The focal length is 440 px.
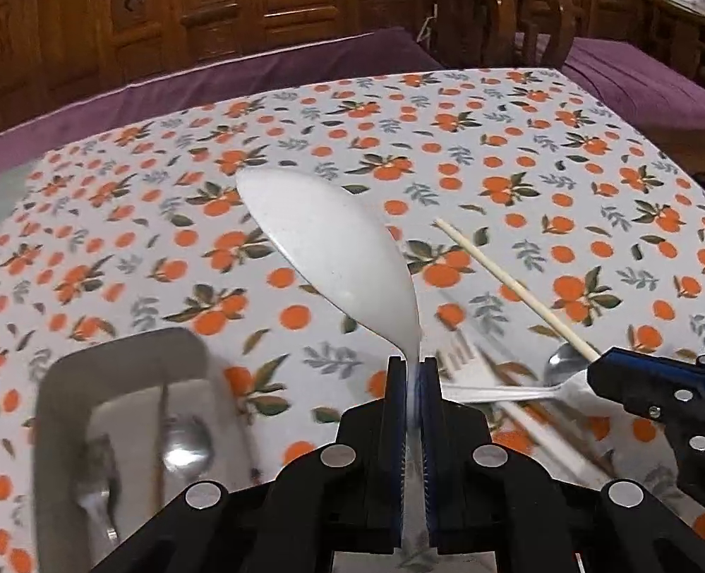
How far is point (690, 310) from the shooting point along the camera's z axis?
26.8 cm

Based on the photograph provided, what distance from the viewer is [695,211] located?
1.135 ft

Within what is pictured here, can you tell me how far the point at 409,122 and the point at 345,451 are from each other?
0.458m

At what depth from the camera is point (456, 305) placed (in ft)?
0.976

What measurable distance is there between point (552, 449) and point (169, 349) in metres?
0.231

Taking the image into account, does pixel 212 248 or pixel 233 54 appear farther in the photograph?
pixel 233 54

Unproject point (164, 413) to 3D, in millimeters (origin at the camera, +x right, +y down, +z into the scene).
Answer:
(-123, 82, 254)

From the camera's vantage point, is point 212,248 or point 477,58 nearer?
point 212,248

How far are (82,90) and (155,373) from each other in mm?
1196

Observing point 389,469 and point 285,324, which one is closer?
point 389,469

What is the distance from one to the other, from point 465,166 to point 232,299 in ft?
0.845

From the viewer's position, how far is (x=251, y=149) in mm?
463

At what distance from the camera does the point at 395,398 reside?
10.3 cm

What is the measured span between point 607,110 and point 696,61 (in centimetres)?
84.6

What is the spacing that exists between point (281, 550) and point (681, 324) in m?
0.331

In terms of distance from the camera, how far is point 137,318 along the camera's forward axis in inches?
12.22

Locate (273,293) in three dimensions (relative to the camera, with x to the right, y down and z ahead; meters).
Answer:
(-0.059, 0.005, 0.319)

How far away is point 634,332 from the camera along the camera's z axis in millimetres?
264

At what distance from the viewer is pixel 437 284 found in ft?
1.021

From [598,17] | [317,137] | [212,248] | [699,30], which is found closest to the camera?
[212,248]

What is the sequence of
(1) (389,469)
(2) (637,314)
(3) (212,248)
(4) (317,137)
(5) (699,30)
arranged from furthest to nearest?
(5) (699,30) → (4) (317,137) → (3) (212,248) → (2) (637,314) → (1) (389,469)

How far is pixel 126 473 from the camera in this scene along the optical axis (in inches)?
8.92

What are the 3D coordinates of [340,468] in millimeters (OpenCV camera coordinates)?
(-3, 35, 78)
